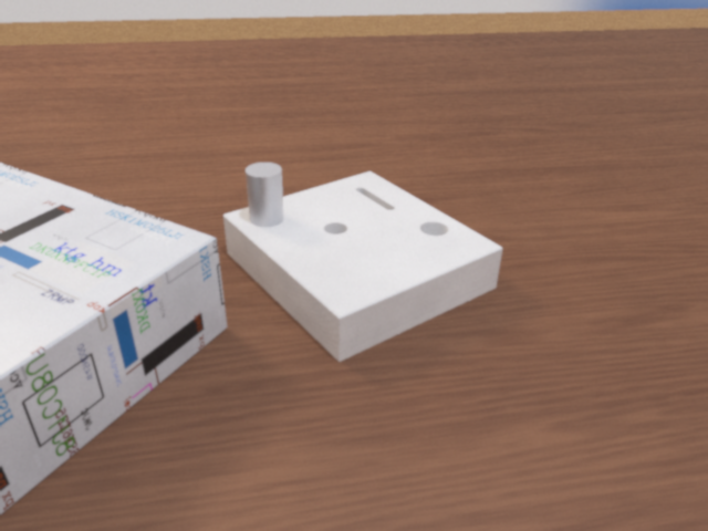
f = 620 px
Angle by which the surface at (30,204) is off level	0 deg
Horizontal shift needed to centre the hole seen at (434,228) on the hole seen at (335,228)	5 centimetres
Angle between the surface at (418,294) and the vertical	0 deg
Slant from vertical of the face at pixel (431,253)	90 deg
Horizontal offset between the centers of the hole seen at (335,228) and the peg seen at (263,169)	3 centimetres
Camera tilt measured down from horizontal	33 deg
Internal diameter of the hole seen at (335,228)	1 centimetre
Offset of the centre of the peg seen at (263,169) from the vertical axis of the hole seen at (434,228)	8 centimetres
